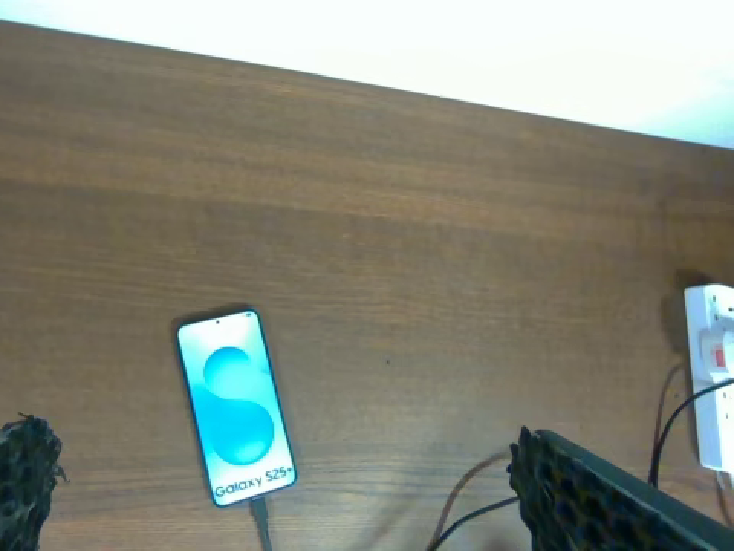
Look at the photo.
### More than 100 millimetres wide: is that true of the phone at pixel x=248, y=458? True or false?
false

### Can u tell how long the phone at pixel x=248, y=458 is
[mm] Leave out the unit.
159

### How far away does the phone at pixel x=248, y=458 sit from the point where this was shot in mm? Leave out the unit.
430

